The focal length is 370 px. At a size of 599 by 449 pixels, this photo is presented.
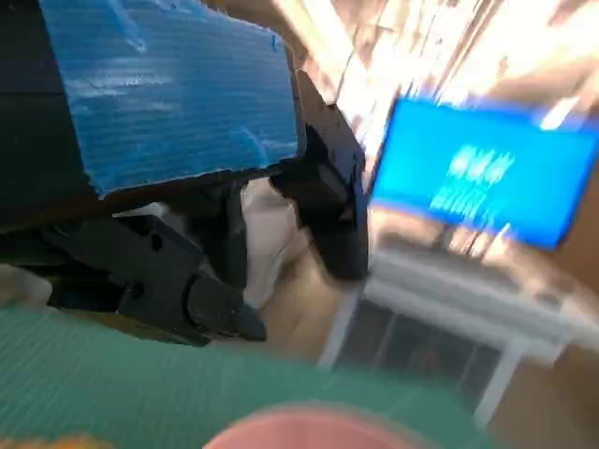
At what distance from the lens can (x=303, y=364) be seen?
47.4cm

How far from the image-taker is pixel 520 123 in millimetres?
1052

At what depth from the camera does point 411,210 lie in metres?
1.151

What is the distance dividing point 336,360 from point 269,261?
2.498ft

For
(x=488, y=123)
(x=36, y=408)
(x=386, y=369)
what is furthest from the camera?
(x=386, y=369)

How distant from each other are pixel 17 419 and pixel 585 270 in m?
4.038

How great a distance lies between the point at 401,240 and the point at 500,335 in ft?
1.256

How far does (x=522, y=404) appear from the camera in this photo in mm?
1941

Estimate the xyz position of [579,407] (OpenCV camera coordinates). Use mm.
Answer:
(1593, 1023, 2061)

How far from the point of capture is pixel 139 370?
0.377 meters

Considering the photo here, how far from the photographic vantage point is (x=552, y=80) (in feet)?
15.001

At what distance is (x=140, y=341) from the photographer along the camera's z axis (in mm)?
424

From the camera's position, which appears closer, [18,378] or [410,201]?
[18,378]

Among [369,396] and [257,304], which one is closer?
[369,396]

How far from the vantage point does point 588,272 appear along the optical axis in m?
3.194

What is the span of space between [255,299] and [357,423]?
179.8 cm

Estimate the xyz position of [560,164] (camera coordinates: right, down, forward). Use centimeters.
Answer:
(74.4, -17.8, 103.3)

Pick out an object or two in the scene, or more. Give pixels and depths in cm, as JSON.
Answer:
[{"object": "mat", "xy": [141, 383], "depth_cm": 36.0}]
